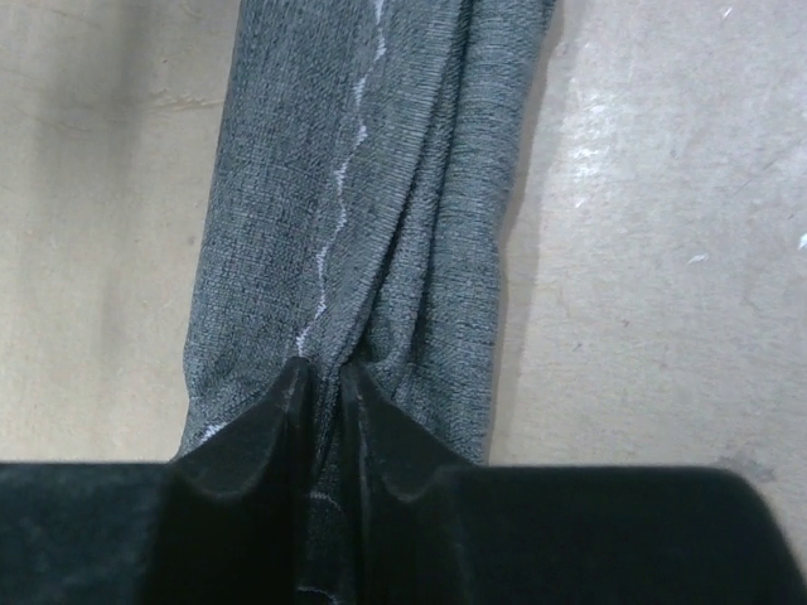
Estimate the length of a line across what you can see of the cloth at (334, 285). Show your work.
Real size ≈ 7.8 cm
Edges: (200, 265), (495, 310)
Size in pixels = √((495 - 200)² + (310 - 265)²) = 298 px
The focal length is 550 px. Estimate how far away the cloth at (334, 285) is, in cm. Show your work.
Depth = focal length × real size / size in pixels = 550 × 7.8 / 298 = 14.4 cm
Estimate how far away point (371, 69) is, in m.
0.140
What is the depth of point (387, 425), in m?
0.095
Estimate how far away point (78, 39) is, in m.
0.220
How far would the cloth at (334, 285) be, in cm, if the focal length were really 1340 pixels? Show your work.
Depth = focal length × real size / size in pixels = 1340 × 7.8 / 298 = 35.1 cm
